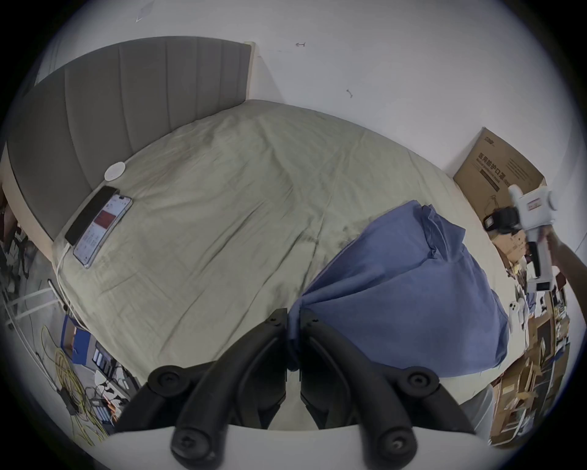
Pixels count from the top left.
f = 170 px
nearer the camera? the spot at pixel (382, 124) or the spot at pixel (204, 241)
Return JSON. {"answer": "spot at pixel (204, 241)"}
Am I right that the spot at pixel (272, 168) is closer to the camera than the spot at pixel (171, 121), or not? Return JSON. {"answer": true}
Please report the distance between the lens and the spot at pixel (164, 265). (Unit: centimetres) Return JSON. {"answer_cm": 18.1}
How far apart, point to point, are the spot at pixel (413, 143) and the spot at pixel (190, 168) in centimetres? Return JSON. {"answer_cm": 118.9}
